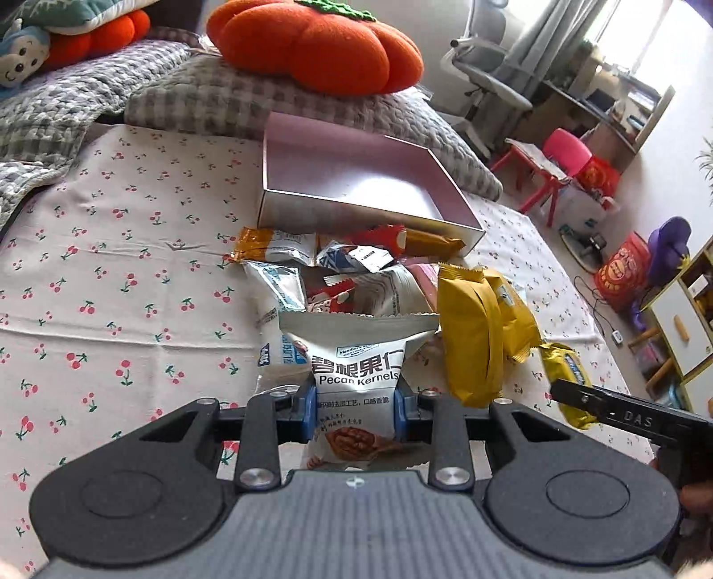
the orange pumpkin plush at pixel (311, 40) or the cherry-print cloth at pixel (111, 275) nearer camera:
The cherry-print cloth
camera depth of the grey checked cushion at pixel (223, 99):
34.8 cm
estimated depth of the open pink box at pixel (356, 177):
41.5 cm
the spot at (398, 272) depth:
24.5 cm
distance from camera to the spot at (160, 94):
31.5 cm
